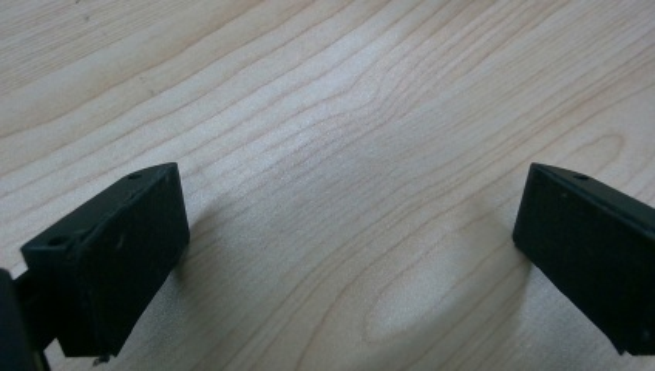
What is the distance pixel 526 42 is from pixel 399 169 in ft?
0.241

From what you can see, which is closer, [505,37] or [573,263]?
[573,263]

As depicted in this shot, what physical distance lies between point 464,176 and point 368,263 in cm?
4.0

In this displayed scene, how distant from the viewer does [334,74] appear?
116 millimetres

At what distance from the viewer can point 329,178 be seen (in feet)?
0.332

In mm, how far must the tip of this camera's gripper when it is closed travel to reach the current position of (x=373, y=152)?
19

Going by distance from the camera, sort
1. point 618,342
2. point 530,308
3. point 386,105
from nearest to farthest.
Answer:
point 618,342
point 530,308
point 386,105

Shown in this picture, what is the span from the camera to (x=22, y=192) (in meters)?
0.098

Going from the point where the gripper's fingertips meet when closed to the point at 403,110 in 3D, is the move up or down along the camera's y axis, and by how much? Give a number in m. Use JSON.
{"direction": "up", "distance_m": 0.031}

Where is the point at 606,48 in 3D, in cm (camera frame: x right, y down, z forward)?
(10.3, -5.0, 12.2)

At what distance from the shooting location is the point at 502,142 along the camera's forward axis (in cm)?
10.7

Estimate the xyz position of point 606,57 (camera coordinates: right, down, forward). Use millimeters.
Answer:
(102, -46, 121)

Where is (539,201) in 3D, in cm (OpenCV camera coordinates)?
(4.9, 0.4, 7.7)

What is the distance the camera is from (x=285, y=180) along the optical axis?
101mm

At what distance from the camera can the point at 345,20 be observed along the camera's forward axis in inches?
4.95

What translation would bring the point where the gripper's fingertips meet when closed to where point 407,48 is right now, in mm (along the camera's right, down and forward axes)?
(19, -56, 8)

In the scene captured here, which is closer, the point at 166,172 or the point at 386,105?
the point at 166,172

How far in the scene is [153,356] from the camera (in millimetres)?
82

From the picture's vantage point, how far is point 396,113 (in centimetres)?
11.0

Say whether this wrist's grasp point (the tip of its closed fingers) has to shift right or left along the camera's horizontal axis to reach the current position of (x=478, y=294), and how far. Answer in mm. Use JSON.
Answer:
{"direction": "right", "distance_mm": 30}

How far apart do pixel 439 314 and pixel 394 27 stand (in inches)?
3.96

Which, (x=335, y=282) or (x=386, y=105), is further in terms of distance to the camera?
(x=386, y=105)

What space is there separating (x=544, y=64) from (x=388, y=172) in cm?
7.4

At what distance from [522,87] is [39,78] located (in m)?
0.167

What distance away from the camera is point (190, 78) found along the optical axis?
4.51 inches

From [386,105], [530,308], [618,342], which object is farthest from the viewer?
[386,105]

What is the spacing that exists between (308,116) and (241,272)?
5.3 cm
